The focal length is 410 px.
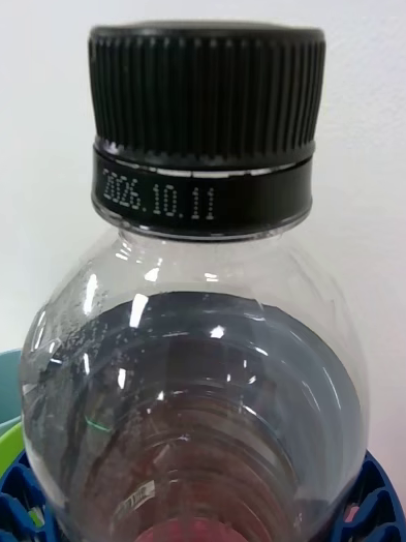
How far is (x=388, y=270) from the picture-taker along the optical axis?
210 mm

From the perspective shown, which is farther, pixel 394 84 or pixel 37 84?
pixel 37 84

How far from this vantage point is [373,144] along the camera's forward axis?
197 millimetres

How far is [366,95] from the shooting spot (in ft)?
0.631

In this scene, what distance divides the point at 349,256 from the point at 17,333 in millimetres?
545

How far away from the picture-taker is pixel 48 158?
39.4cm

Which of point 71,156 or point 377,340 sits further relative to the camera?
point 71,156

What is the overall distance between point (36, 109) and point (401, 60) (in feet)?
1.049

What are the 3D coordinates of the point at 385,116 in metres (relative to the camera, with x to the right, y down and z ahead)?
(0.084, -0.071, 0.190)

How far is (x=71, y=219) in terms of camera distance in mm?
399

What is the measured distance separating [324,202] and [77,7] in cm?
24.1

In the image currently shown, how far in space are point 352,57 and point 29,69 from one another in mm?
301

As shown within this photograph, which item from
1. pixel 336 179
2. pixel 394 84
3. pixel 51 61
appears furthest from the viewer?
pixel 51 61

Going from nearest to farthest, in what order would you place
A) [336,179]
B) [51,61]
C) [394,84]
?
[394,84]
[336,179]
[51,61]

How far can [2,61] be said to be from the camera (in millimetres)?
393

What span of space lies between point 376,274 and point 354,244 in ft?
0.063

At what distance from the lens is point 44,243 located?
0.454 m

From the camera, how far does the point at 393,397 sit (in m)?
0.229

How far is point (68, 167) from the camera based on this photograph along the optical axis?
14.74 inches

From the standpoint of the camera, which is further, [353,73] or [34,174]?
[34,174]

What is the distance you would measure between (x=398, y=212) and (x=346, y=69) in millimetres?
72

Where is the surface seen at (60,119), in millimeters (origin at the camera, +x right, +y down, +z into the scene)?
(-127, -135, 360)

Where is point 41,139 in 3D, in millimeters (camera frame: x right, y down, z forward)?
(-156, -127, 390)
